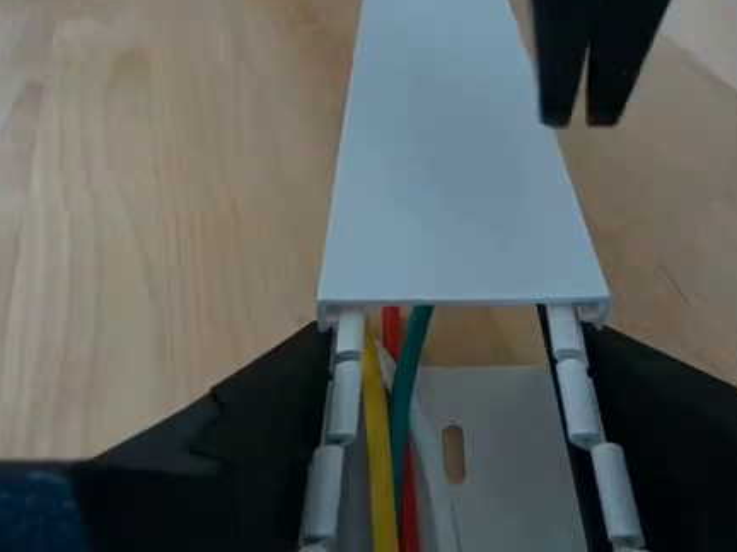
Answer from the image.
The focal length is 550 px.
Input: How much should the claw move across and up or down to aim at the white cover at (451, 162)? Use centimetres.
Output: Along its own axes, the gripper should go toward the white cover at (451, 162) by 0.2 cm left and 3.2 cm up.
Input: How deep is the white cover at (451, 162) relative to the fingertips, in the gripper's pointing direction? Use centimetres.
Output: The approach depth from the fingertips to the white cover at (451, 162) is about 2.4 cm.
